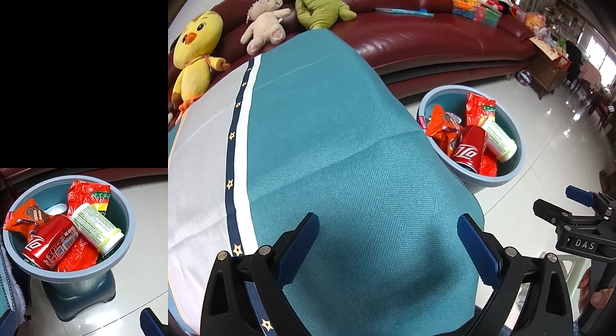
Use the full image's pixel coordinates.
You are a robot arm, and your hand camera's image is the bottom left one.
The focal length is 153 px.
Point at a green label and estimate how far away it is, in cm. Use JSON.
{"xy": [95, 227], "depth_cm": 24.2}
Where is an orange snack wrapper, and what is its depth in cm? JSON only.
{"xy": [21, 218], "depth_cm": 24.2}
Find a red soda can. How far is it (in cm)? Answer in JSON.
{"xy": [51, 243], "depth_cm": 23.0}
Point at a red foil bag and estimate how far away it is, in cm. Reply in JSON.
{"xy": [83, 193], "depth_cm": 28.0}
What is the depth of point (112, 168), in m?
0.63
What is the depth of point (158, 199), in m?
0.83
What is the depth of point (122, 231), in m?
0.26
